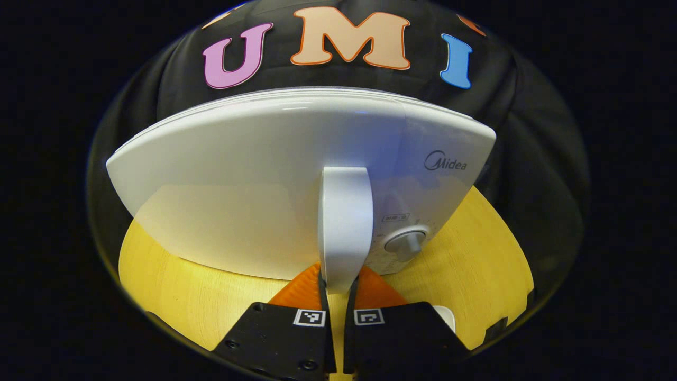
Depth-wise, of point (433, 183) and point (347, 189), the nearer is point (347, 189).
Between point (312, 178) and point (438, 293), the one that lies farther from the camera is point (438, 293).
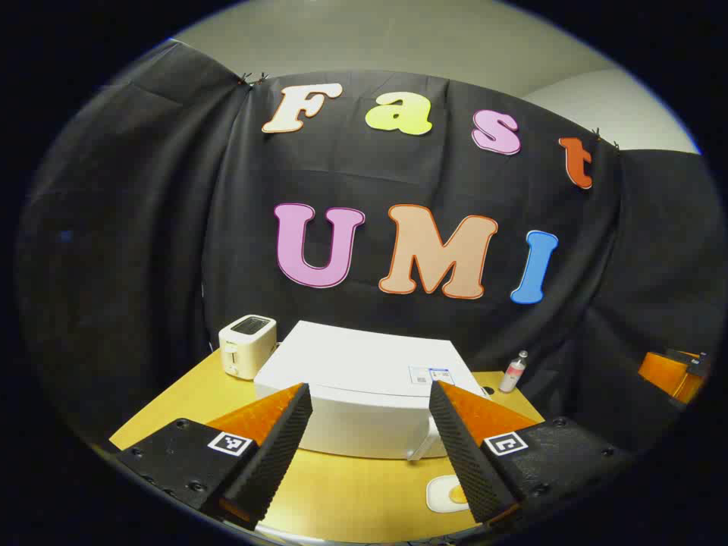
Depth-wise, of point (451, 455) and point (492, 224), the nearer is point (451, 455).
Between point (508, 390) and point (309, 149), the one that lies farther from the camera is point (309, 149).
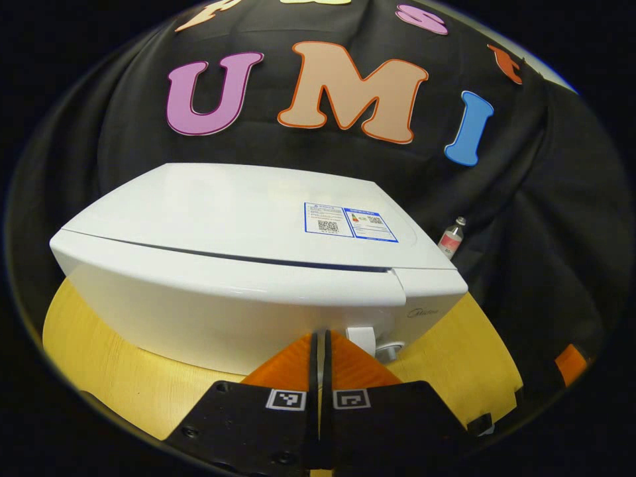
Depth-wise, of point (446, 344) and point (381, 96), the nearer is point (446, 344).
Between point (249, 347) and point (340, 169), the one that lies farther from the camera is point (340, 169).
